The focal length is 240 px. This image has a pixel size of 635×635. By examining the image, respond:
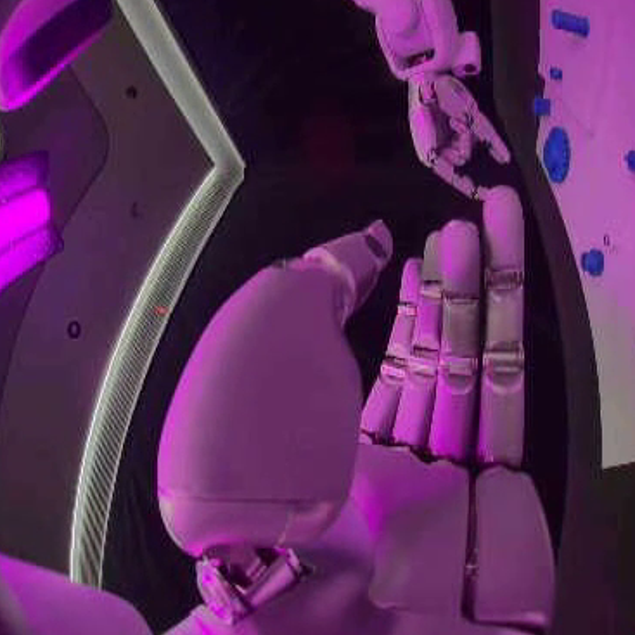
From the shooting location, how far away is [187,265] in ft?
3.497

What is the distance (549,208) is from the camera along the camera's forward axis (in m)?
0.226

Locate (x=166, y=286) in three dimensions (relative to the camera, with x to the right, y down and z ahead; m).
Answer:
(-0.719, -0.112, 1.001)

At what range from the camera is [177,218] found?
102.0 cm

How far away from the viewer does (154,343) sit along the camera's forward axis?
0.967 metres

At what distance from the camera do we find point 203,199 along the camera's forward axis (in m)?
1.098

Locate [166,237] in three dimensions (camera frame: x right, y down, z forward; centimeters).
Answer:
(-73.4, -29.8, 99.5)

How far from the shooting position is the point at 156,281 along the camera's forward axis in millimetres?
970

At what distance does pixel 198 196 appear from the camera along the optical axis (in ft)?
3.526

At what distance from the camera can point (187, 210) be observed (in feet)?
3.438

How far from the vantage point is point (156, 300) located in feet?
3.190

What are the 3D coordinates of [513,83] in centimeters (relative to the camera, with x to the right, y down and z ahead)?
(37.1, -37.0, 26.3)
